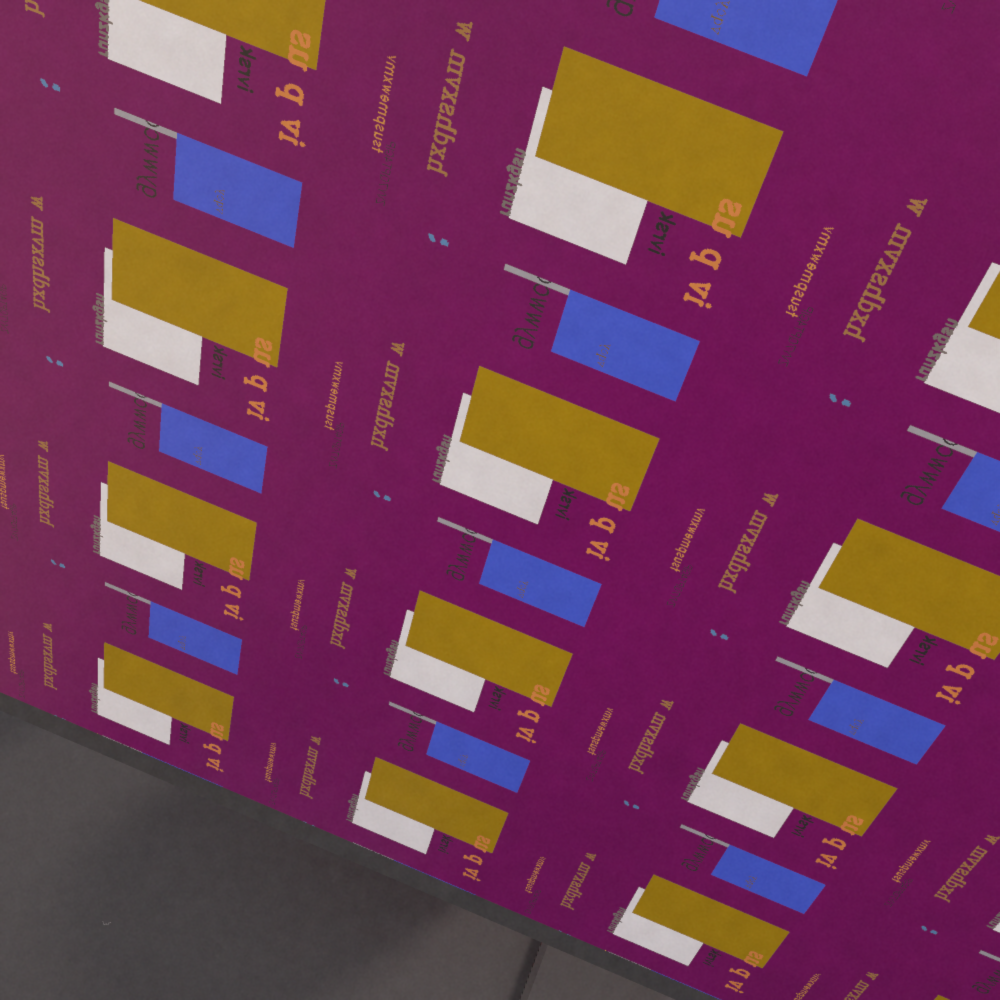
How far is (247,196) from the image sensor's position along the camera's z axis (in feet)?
1.021

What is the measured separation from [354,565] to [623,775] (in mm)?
78

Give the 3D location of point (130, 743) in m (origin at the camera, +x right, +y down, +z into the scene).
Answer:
(-0.097, 0.064, 0.473)

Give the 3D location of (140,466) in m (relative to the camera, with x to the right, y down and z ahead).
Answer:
(-0.076, -0.007, 0.381)

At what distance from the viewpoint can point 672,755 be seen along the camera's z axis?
1.279 feet

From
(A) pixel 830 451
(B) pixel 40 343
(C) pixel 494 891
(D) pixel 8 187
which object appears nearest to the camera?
(A) pixel 830 451

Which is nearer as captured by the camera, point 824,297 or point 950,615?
point 824,297

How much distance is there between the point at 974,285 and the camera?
0.890ft

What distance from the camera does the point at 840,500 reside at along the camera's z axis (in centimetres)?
31.5

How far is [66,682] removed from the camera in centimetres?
46.1

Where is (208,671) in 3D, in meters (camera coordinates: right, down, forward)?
(-0.070, 0.041, 0.432)

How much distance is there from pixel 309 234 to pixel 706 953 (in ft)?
0.736

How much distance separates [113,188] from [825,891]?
22.0 centimetres

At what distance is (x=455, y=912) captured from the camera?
59.3 centimetres

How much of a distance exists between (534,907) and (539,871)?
0.019 metres

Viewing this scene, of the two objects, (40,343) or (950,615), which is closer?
(950,615)

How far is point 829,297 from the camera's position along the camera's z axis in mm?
283

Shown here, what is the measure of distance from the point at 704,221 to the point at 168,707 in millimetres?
227

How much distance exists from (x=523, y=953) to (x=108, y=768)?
0.150 meters

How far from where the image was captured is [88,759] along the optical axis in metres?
0.602

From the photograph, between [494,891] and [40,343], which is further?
[494,891]

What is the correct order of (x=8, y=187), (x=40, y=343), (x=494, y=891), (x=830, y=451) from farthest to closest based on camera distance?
1. (x=494, y=891)
2. (x=40, y=343)
3. (x=8, y=187)
4. (x=830, y=451)

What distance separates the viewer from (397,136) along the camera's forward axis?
29.0cm
